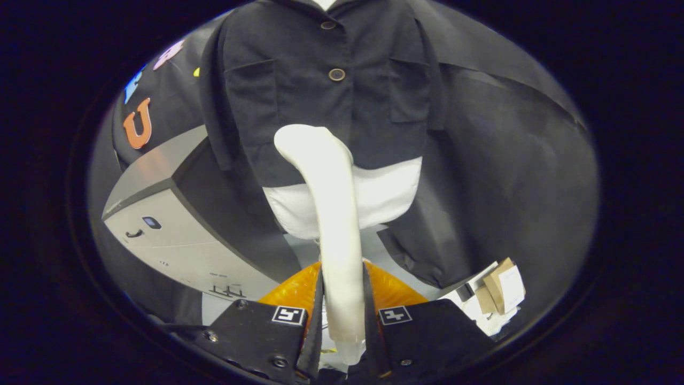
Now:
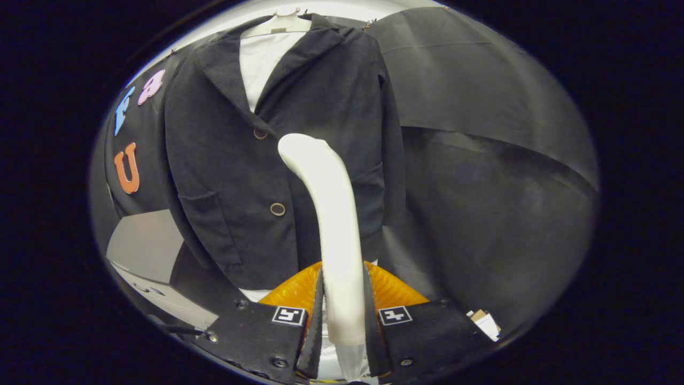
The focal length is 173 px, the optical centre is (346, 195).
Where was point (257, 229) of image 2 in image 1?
[309, 94]
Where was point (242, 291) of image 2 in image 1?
[266, 192]
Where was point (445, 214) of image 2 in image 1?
[474, 141]
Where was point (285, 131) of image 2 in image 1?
[350, 26]
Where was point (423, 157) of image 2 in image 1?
[451, 88]
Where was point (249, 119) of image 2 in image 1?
[324, 14]
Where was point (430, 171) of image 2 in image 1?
[458, 101]
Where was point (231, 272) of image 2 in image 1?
[259, 157]
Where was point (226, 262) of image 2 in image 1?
[257, 141]
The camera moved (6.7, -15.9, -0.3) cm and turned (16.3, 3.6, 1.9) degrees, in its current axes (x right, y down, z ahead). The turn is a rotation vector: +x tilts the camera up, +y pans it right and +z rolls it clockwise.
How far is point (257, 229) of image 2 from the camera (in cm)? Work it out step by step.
Match in image 1: (309, 94)
Lens distortion: too large to triangulate
Depth: about 23.2 cm
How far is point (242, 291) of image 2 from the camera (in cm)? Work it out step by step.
Match in image 1: (266, 192)
Lens distortion: too large to triangulate
Depth: about 25.8 cm
